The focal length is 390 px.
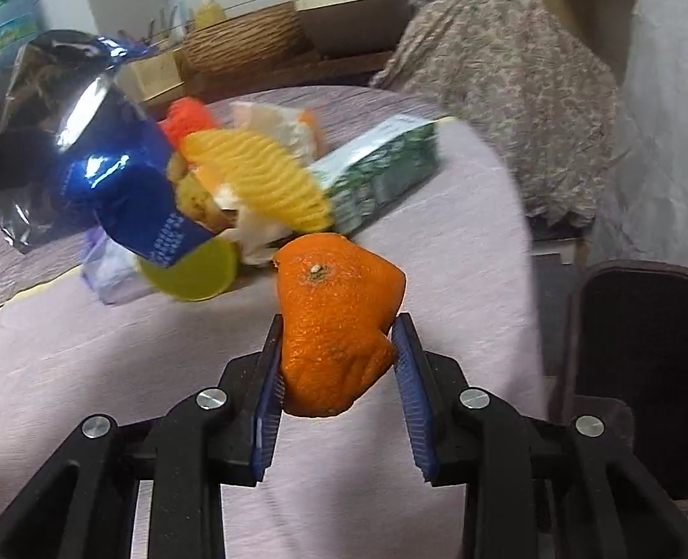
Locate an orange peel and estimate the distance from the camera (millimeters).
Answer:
(335, 325), 106 millimeters

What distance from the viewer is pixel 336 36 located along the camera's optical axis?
2.295ft

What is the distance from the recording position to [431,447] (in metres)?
0.074

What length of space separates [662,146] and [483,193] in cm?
42.8

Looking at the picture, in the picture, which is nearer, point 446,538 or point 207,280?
point 446,538

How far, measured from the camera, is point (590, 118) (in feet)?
2.343

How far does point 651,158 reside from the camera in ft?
1.537

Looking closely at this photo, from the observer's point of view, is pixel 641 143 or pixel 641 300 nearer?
pixel 641 300

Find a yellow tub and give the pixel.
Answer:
(195, 274)

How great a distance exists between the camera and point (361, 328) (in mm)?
108

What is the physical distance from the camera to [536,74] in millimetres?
675

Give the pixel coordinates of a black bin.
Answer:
(653, 375)

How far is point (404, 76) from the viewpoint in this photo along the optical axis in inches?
29.03

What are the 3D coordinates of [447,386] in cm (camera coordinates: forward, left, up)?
(9.0, -2.5, -2.6)

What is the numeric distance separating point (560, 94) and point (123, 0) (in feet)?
4.118

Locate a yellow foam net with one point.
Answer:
(259, 184)

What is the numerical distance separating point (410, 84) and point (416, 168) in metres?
0.565

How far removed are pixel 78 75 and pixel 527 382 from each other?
0.235 m

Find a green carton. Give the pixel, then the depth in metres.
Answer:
(380, 175), 0.272 metres

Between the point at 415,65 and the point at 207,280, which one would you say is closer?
the point at 207,280

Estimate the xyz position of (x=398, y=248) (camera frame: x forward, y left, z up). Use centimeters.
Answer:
(26.6, -3.7, 2.1)

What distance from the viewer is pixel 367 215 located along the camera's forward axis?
282 millimetres
